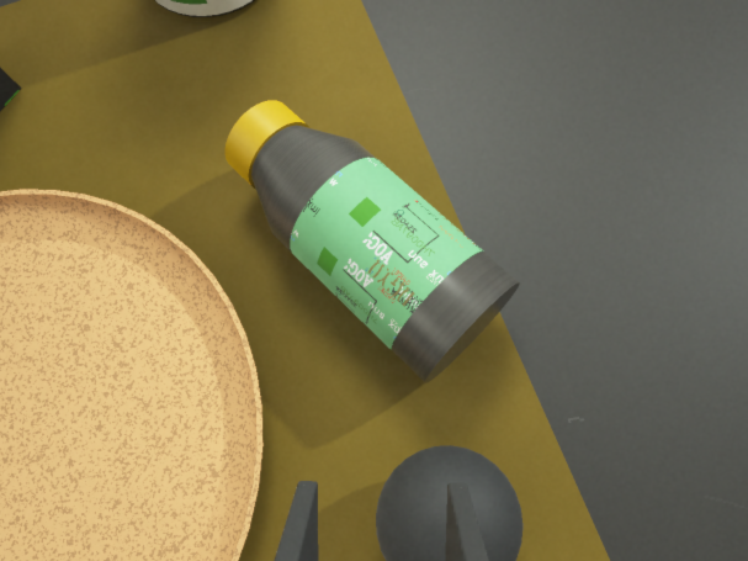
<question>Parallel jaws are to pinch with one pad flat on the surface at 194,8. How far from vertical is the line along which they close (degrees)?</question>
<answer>90 deg</answer>
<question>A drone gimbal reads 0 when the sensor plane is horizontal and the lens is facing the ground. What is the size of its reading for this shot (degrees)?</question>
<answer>19 deg</answer>
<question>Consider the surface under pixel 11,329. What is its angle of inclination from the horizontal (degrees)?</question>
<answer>0 deg</answer>
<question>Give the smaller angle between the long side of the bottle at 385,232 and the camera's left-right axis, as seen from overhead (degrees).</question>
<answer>46 deg</answer>
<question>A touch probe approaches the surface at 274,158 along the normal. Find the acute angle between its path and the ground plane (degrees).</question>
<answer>60 deg</answer>
